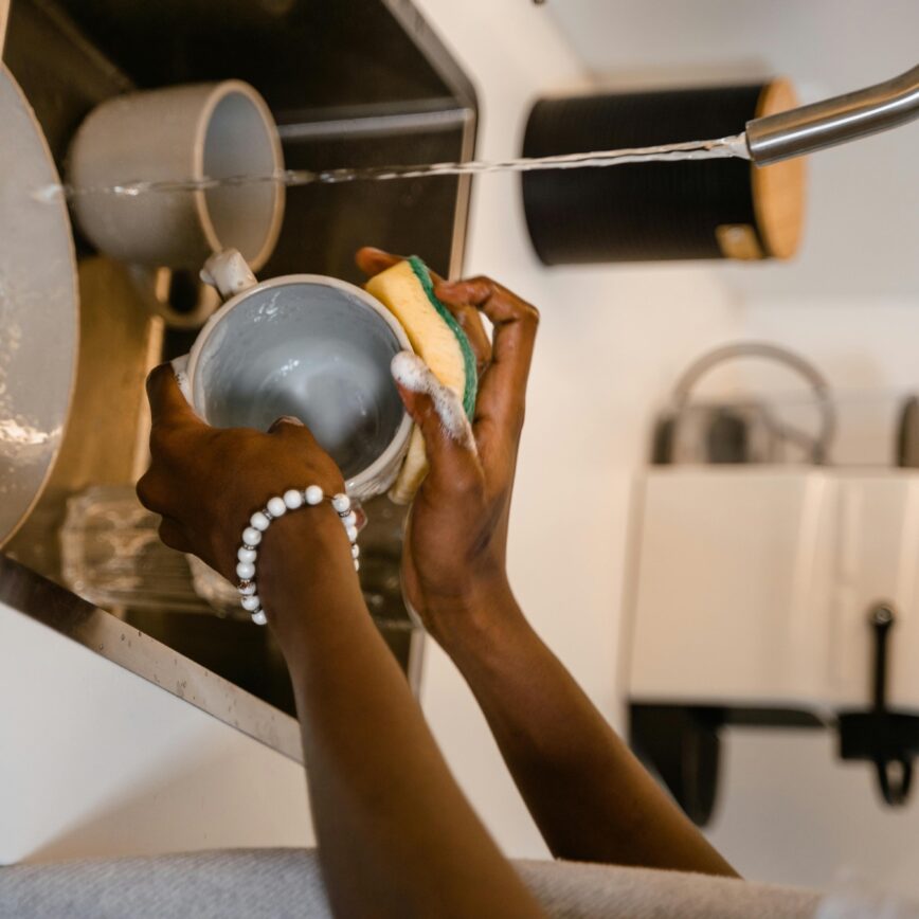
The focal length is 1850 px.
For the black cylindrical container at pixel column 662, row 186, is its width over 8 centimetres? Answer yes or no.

Yes

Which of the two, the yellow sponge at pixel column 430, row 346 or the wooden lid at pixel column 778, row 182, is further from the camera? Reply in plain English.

Given the yellow sponge at pixel column 430, row 346 and the wooden lid at pixel column 778, row 182, the farther one from the lens is the wooden lid.

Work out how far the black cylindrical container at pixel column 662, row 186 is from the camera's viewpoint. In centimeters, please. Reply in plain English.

The distance from the camera to the black cylindrical container at pixel column 662, row 186 is 117.2 centimetres.

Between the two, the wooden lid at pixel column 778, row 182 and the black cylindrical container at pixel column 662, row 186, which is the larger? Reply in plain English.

When the wooden lid at pixel column 778, row 182 is compared to the black cylindrical container at pixel column 662, row 186, the one with the greater longest dimension is the black cylindrical container.

